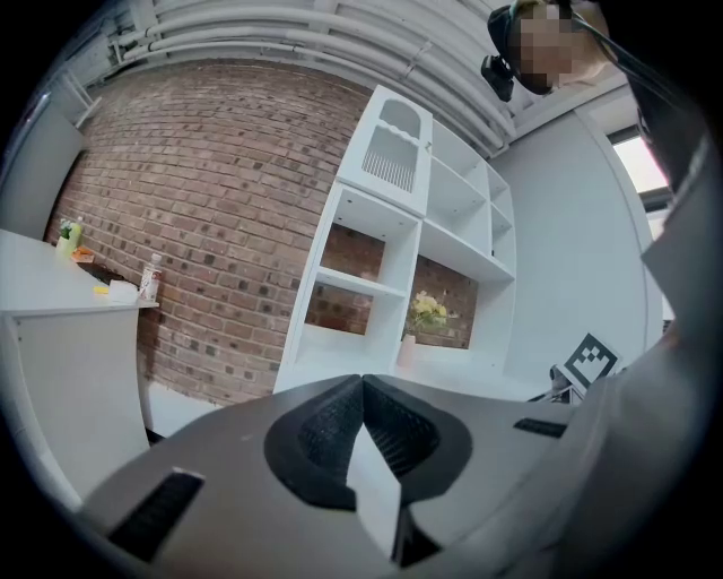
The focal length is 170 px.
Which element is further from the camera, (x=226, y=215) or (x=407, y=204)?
(x=226, y=215)

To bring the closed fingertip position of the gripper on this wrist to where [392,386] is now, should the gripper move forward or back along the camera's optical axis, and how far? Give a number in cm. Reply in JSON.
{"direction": "back", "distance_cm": 2.4}

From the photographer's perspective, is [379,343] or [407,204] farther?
[379,343]

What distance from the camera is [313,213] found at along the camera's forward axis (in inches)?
27.30

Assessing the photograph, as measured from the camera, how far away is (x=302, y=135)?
2.221 feet

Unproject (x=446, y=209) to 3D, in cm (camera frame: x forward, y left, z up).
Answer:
(84.0, -47.8, 42.5)

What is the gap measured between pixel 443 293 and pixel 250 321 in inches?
38.36

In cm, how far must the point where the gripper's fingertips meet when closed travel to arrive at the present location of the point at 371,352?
47.8

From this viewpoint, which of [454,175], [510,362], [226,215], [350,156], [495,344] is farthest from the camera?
[510,362]

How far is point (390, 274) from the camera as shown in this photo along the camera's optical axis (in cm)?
58.3

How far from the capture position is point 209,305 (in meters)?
0.531

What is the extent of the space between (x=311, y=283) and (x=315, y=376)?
20.9 centimetres

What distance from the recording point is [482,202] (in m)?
0.685

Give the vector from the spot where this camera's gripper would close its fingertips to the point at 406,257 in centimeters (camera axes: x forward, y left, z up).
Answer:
(40.9, -13.5, 14.4)

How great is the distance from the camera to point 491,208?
2.296 ft

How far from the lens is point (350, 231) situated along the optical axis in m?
0.742

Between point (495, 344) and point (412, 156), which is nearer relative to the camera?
point (412, 156)

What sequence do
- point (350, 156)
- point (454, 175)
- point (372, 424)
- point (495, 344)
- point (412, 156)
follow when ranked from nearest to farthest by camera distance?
point (372, 424), point (350, 156), point (412, 156), point (454, 175), point (495, 344)

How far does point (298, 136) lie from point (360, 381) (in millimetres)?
1051

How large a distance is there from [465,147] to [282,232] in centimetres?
103.0

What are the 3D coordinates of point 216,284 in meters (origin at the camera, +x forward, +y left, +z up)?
(0.545, 0.559, 0.007)

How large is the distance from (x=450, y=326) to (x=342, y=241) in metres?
0.785

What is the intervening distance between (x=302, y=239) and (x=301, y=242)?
16 millimetres

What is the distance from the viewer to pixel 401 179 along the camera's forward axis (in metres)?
0.479

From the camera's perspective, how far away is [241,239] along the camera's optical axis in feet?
1.920

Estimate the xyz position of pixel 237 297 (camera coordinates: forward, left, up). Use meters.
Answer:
(0.575, 0.475, -0.046)

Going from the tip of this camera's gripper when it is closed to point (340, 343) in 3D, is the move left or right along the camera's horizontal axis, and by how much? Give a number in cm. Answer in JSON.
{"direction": "left", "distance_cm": 8.3}
